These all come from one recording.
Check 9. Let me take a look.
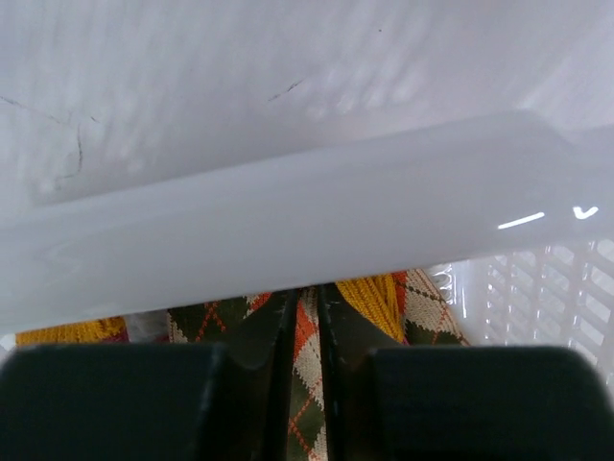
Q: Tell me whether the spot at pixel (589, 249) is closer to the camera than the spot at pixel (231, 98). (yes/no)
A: no
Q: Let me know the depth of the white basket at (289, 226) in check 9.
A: 0.138 m
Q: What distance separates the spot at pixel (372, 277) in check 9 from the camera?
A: 0.155 m
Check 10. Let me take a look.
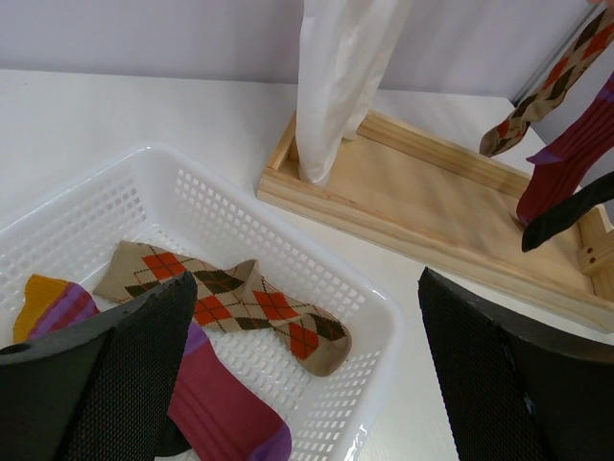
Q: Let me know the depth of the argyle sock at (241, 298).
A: 0.414 m
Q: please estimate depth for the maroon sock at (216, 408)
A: 0.352 m
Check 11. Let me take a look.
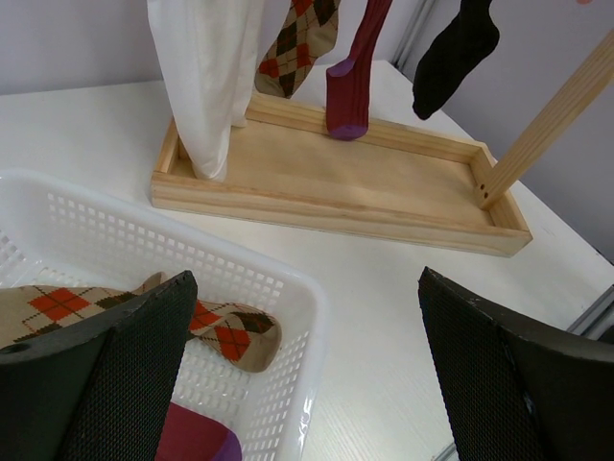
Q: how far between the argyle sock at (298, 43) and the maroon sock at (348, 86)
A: 0.104 m
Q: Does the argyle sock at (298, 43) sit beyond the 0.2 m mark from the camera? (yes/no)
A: yes
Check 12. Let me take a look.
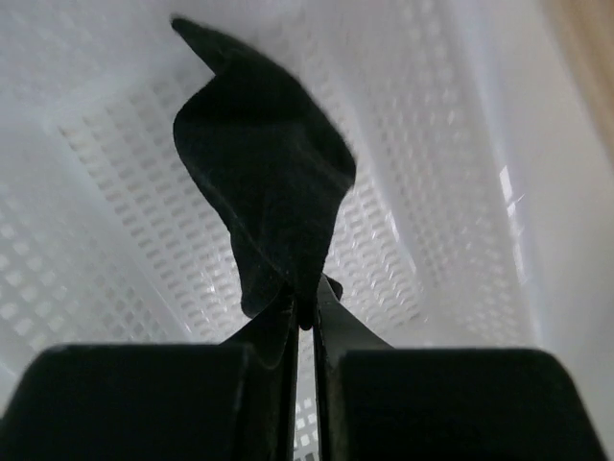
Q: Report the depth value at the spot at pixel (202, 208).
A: 0.261 m
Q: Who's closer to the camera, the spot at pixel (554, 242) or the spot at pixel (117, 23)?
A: the spot at pixel (117, 23)
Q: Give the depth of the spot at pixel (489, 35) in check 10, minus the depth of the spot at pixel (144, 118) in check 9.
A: 0.637 m
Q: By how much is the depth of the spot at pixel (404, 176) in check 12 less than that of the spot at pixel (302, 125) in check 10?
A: 0.202 m
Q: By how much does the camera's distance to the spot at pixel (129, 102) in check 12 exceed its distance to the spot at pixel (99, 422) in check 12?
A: 0.201 m
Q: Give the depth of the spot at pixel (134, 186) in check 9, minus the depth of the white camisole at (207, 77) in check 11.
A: -0.287 m
